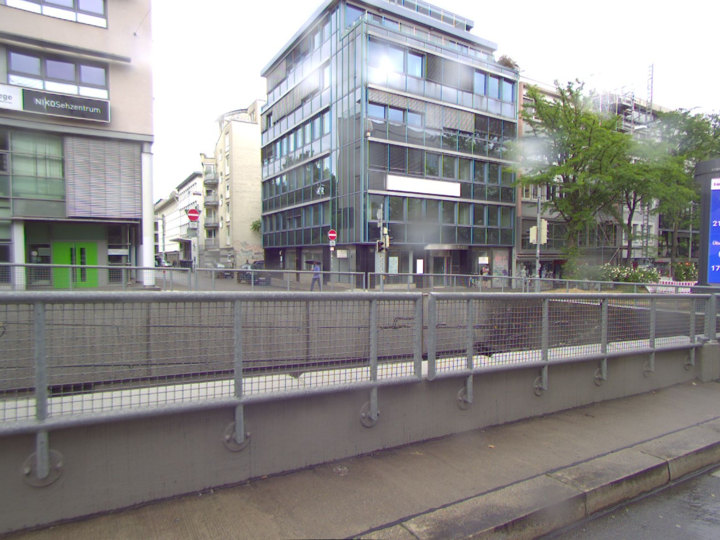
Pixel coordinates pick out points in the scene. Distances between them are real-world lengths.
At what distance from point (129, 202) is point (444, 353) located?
614 inches

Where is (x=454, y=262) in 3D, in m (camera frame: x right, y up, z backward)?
(7.02, 0.52, -33.46)

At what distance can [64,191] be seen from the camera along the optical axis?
18728mm

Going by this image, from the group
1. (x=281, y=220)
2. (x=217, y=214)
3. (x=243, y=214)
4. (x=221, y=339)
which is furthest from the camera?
(x=217, y=214)

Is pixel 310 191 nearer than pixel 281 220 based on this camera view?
Yes

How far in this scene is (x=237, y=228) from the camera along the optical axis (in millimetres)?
52585

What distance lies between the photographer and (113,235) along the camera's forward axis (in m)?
21.1

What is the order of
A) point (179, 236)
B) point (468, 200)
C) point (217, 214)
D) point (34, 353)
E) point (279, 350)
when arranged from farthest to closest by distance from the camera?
point (179, 236) → point (217, 214) → point (468, 200) → point (279, 350) → point (34, 353)

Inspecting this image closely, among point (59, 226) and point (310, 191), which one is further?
point (310, 191)

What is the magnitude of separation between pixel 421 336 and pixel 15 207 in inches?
688

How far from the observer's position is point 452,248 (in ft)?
110

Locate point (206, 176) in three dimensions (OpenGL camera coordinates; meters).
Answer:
(-20.12, 11.84, -57.24)

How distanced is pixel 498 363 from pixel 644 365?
11.0m

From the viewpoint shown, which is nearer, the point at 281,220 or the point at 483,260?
the point at 483,260

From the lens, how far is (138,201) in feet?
66.6

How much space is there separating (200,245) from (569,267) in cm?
5609

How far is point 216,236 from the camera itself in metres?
57.7

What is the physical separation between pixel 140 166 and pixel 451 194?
20.0 m

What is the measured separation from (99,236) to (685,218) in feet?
163

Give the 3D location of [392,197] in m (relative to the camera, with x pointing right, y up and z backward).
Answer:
(2.28, 4.94, -31.49)

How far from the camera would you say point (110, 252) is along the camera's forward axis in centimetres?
2104

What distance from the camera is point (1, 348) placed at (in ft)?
26.9

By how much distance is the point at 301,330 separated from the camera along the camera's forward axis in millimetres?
11773
